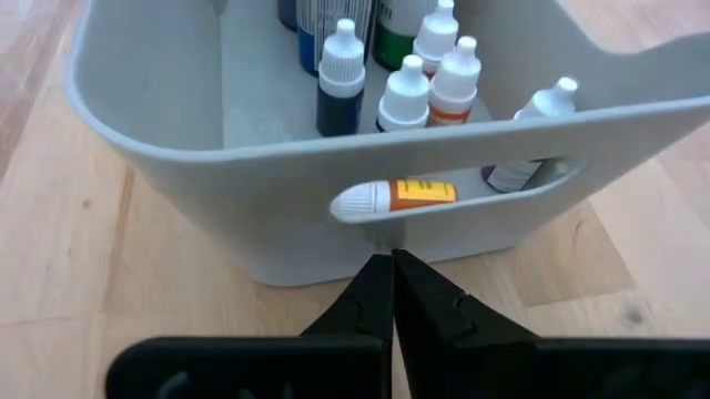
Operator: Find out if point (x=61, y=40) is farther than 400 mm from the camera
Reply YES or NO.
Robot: NO
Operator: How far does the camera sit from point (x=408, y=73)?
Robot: 123 mm
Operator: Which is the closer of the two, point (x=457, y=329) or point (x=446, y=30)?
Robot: point (x=457, y=329)
